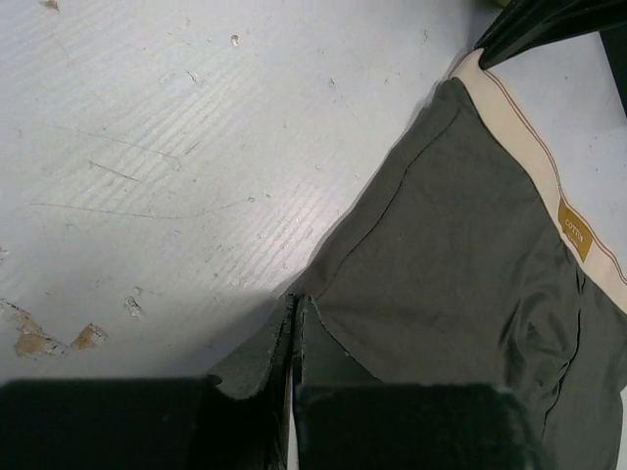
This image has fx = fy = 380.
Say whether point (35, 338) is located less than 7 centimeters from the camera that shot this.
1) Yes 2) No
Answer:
2)
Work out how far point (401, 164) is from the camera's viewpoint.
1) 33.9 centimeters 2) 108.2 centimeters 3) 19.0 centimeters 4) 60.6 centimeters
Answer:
3)
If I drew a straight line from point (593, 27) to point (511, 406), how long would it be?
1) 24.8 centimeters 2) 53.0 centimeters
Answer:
1)
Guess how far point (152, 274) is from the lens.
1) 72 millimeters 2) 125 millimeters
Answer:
2)
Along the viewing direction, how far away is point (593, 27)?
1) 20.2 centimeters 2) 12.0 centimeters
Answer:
1)
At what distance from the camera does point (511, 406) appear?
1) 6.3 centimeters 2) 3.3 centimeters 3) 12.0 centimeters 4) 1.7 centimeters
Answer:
2)
